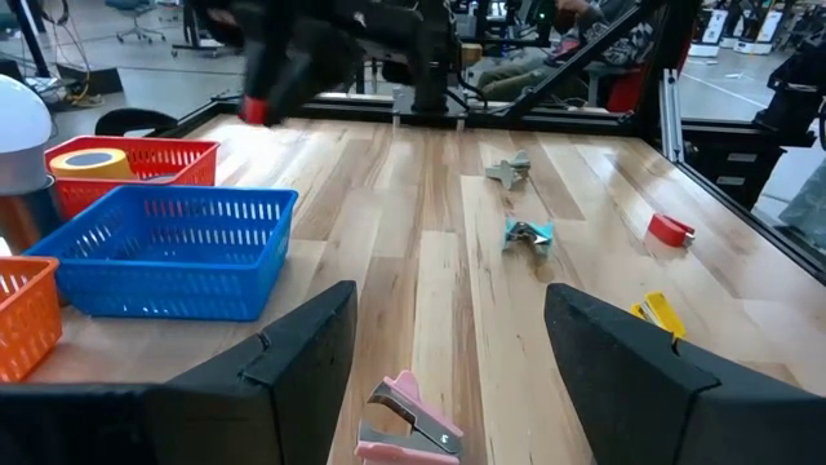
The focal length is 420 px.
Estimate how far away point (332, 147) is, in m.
0.624
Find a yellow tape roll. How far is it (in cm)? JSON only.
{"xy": [101, 163], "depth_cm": 40.3}
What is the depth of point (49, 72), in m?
3.262
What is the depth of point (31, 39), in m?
3.274
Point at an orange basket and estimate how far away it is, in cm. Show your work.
Location: (30, 309)
Endpoints: (30, 257), (30, 371)
Apparent size = 371 − 257 = 114 px
True size ≈ 7.0 cm
Distance = focal length × true size ÷ apparent size = 420 × 7.0 ÷ 114 = 25.8 cm
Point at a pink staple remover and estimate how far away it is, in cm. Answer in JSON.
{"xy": [431, 446], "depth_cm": 22.0}
